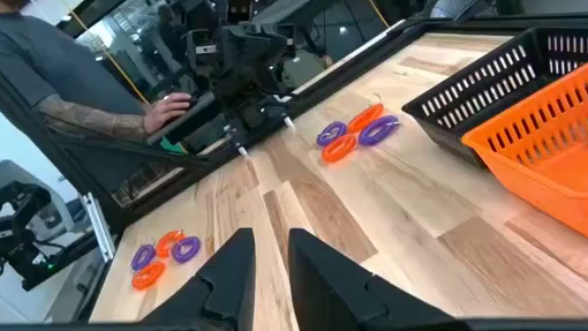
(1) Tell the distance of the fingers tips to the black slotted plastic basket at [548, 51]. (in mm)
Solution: Something like 423 mm.
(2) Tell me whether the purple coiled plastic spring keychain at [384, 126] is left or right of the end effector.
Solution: I'd say right.
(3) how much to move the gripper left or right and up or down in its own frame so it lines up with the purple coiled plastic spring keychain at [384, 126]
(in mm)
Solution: Move 181 mm right and 53 mm down.
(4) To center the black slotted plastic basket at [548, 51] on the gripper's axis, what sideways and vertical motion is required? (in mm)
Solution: You'd move 297 mm right and 45 mm up.
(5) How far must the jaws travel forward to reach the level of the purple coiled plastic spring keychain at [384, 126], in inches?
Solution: Estimated 15.7 in.
